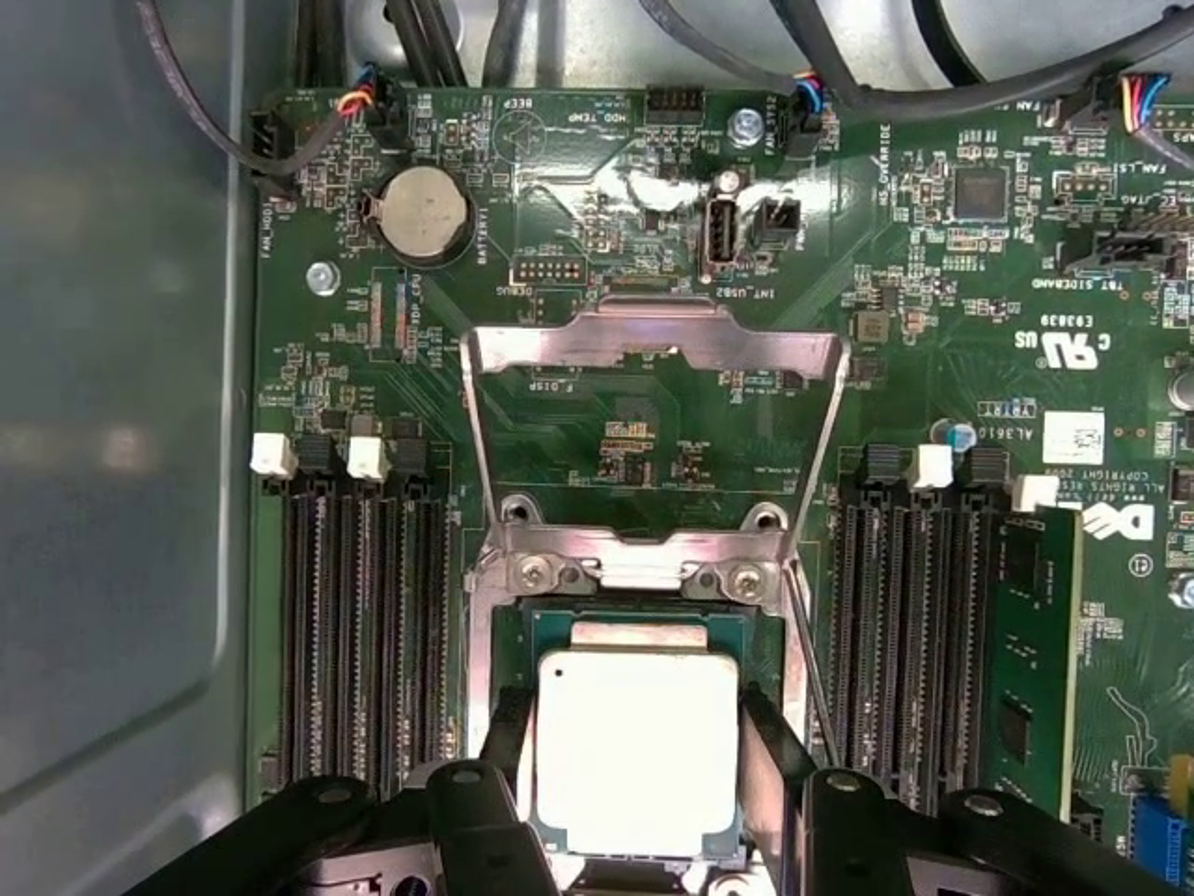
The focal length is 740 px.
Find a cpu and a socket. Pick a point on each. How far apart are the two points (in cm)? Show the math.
Cpu: pixel (635, 747), depth: about 15.1 cm
Socket: pixel (627, 566), depth: about 16.4 cm
Gap across the image: about 3.6 cm
Depth gap = 16.4 - 15.1 = 1.3 cm
Distance = sqrt(gap across the image^2 + depth gap^2) = sqrt(3.6^2 + 1.3^2) = 3.8 cm
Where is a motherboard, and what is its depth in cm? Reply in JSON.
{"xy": [933, 357], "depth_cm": 16.4}
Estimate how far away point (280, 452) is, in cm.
15.4
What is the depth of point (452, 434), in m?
0.170
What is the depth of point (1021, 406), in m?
0.163
